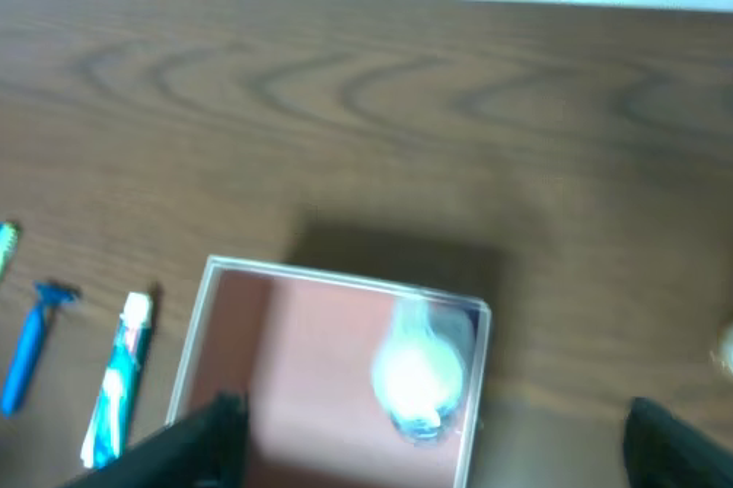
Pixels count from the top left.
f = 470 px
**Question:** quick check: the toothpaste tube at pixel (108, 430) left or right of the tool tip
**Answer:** Confirmed: left.

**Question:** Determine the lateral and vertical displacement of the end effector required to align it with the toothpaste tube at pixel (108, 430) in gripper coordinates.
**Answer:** Move the gripper 271 millimetres to the left and 220 millimetres down.

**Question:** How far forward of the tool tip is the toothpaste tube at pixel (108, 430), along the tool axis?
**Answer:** About 222 millimetres.

